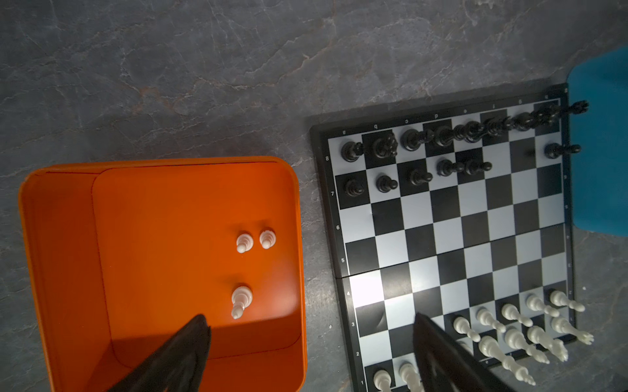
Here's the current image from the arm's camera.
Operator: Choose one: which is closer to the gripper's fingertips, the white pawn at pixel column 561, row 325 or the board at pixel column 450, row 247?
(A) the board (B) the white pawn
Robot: A
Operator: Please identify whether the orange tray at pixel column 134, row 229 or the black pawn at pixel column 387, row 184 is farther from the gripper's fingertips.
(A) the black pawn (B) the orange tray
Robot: B
